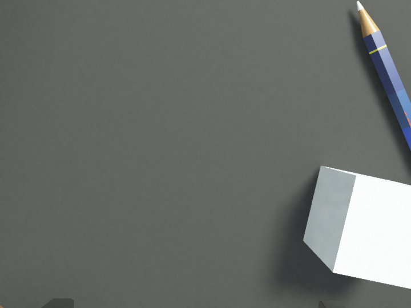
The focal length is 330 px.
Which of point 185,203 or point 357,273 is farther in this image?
point 185,203

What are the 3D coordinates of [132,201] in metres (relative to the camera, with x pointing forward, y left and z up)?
(0.187, 0.041, -0.027)

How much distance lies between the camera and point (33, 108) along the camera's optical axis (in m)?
0.18

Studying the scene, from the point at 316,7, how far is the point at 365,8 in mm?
27

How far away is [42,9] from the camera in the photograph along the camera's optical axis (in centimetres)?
18.0

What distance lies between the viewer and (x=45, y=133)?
0.18 m

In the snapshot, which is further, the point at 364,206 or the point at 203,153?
the point at 203,153

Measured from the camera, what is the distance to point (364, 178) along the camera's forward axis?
0.470 feet

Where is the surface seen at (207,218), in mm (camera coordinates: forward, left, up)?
(188, -1, -36)

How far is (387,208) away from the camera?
5.67 inches

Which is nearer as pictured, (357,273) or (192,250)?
(357,273)

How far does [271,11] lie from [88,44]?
10.1 centimetres

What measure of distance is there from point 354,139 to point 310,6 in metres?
0.08

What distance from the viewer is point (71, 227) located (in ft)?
0.61

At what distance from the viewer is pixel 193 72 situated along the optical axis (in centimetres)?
18.3

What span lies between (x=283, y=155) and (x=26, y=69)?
14.9 cm

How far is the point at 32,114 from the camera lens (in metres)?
0.18
